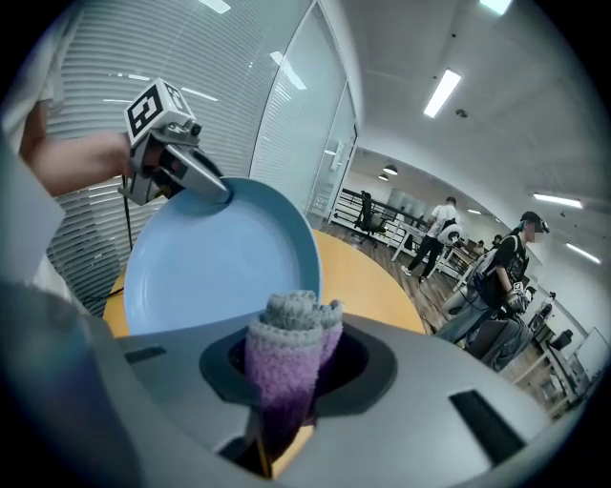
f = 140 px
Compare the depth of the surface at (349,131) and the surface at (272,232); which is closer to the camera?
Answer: the surface at (272,232)
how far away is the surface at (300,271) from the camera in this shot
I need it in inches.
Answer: about 6.6 inches
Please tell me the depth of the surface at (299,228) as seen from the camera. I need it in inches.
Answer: about 6.7 inches
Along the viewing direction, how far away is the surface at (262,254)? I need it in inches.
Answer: about 7.1 inches
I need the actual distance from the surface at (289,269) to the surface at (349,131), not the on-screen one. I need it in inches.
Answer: about 117.2 inches
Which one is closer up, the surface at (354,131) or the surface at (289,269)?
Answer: the surface at (289,269)
